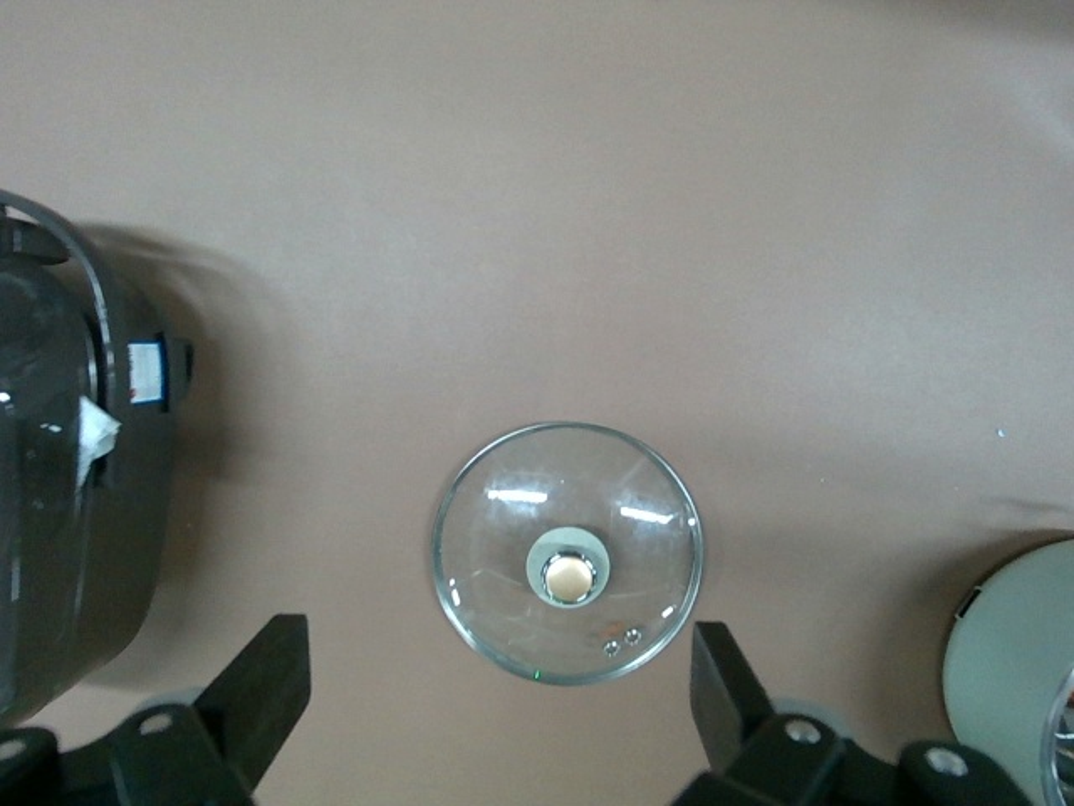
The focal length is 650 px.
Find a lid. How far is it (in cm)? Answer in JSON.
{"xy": [568, 529], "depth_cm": 55.1}
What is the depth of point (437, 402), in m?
0.574
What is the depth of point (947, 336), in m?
0.561
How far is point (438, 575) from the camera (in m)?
0.585
